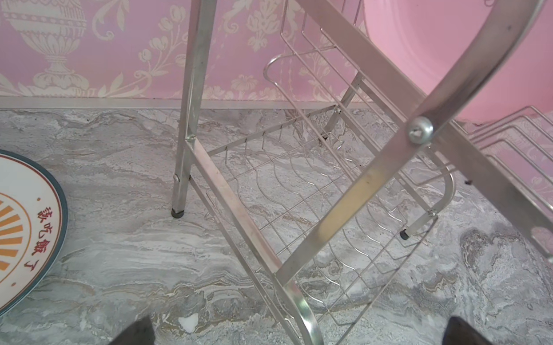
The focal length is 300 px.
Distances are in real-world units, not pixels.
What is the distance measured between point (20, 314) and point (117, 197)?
14.2 cm

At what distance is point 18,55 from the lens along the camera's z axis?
0.416 meters

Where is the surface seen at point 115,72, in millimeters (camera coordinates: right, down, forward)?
(-247, -145, 478)

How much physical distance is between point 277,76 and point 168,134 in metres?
0.236

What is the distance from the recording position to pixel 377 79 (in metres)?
0.134

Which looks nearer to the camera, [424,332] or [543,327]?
[424,332]

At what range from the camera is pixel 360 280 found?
17.63 inches

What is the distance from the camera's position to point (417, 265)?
0.500m

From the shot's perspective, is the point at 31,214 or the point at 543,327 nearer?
the point at 31,214

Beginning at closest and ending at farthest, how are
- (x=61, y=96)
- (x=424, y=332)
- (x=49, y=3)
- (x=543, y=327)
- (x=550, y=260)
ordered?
1. (x=550, y=260)
2. (x=49, y=3)
3. (x=424, y=332)
4. (x=61, y=96)
5. (x=543, y=327)

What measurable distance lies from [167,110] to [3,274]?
0.287m

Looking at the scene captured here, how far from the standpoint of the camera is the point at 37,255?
1.081 ft

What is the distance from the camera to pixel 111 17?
1.358 feet

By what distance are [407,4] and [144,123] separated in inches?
15.86

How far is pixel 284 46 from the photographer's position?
21.26 inches

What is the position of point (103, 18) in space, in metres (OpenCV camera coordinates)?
(-0.229, -0.193, 0.411)

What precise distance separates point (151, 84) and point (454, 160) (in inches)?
19.91

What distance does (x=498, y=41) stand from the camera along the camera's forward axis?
0.088m

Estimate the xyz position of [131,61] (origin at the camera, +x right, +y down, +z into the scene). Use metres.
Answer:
(-0.220, -0.160, 0.472)

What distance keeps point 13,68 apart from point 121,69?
127 mm

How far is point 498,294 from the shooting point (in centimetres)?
52.1

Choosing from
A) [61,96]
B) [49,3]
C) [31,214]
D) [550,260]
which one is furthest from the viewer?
[61,96]

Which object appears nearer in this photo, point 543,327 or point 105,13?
point 105,13
